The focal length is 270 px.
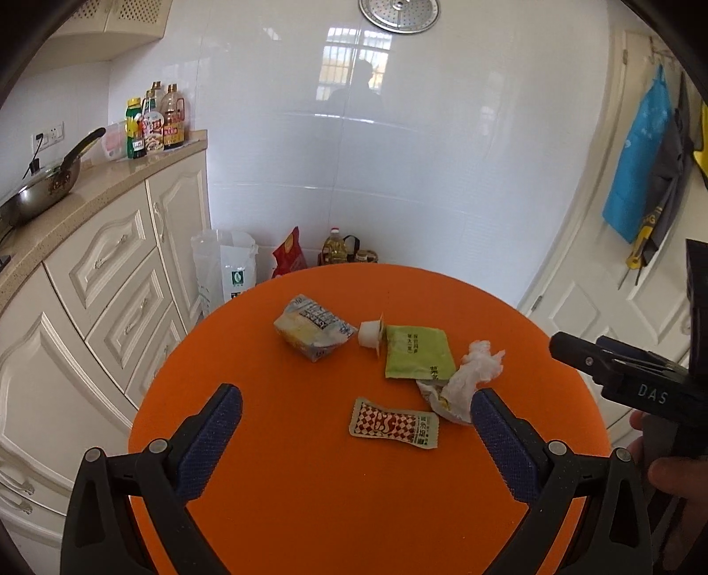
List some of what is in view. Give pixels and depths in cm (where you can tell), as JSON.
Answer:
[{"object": "small white cup", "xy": [370, 339], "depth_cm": 32.3}, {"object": "red-checked sachet", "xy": [394, 423], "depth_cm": 24.7}, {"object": "round orange table", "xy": [309, 487]}, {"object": "green packet", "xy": [418, 357]}, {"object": "pan", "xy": [39, 186]}, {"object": "crumpled white tissue", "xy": [473, 376]}]

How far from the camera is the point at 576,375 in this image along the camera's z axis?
0.29 meters

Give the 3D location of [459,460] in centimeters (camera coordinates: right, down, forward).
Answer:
(10.3, 16.0, 21.9)

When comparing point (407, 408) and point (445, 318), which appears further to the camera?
point (445, 318)

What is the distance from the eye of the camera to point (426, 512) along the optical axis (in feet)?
0.59

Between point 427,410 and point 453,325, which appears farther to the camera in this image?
point 453,325

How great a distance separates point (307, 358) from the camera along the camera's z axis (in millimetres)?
306

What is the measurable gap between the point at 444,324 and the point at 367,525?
272 mm

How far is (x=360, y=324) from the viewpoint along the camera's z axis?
0.35 meters

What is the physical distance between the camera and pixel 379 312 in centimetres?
37.6

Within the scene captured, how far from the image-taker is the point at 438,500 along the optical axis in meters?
0.19

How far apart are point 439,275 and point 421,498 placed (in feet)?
1.20

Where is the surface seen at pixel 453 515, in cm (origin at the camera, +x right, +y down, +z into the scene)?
(8.9, 19.6, 17.5)

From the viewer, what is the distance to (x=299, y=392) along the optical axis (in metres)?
0.27

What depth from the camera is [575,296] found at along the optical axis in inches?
39.66

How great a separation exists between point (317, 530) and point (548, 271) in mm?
1484

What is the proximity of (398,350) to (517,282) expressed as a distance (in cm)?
128.6
